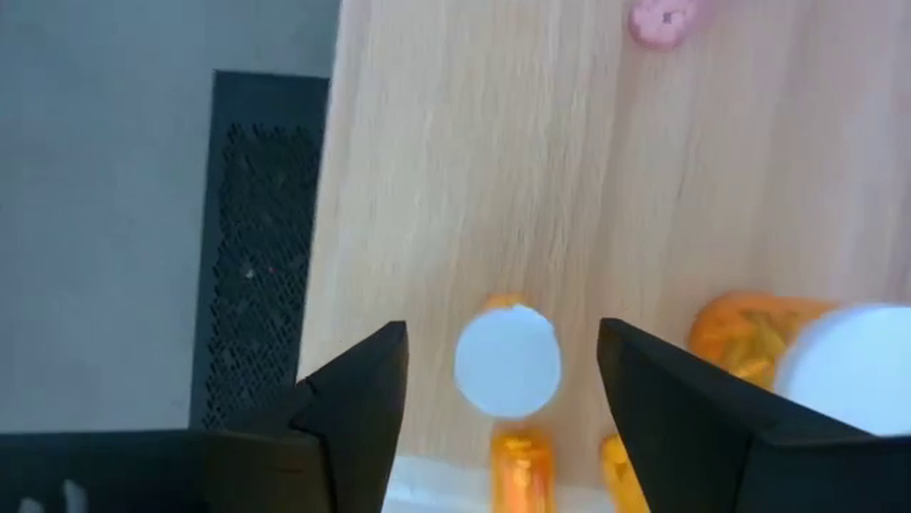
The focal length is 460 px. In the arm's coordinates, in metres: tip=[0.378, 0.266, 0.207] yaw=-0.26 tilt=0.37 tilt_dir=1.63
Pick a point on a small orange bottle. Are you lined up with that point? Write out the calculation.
Small orange bottle: at (508, 361)
Spot straight below the gripper: (503, 340)
Error right in the picture ≈ 0.001 m
Error up in the picture ≈ -0.005 m
Picture right, in the arm's axes = (cos(yaw), sin(yaw)) = (cos(-0.26), sin(-0.26)) = (0.966, -0.257)
Picture up, in the arm's axes = (-sin(yaw), cos(yaw)) = (0.257, 0.966)
Move = error right × picture right + error up × picture up = 0.001 × (0.966, -0.257) + (-0.005) × (0.257, 0.966) = (0.000, -0.005) m
Goal = tip + move = (0.378, 0.266) + (0.000, -0.005) = (0.378, 0.261) m
Length of the move = √(0.000² + (-0.005)²) = 0.005 m
Lined up (within 0.02 m)? 0.005 < 0.02, so yes
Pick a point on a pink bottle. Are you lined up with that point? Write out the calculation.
Pink bottle: at (662, 22)
Spot straight below the gripper: (503, 340)
Error right in the picture ≈ 0.054 m
Error up in the picture ≈ 0.102 m
Picture right, in the arm's axes = (cos(yaw), sin(yaw)) = (cos(-0.26), sin(-0.26)) = (0.966, -0.257)
Picture up, in the arm's axes = (-sin(yaw), cos(yaw)) = (0.257, 0.966)
Move = error right × picture right + error up × picture up = 0.054 × (0.966, -0.257) + 0.102 × (0.257, 0.966) = (0.078, 0.085) m
Goal = tip + move = (0.378, 0.266) + (0.078, 0.085) = (0.456, 0.351) m
Length of the move = √(0.078² + 0.085²) = 0.115 m
Lined up (within 0.02 m)? 0.115 ≥ 0.02, so no
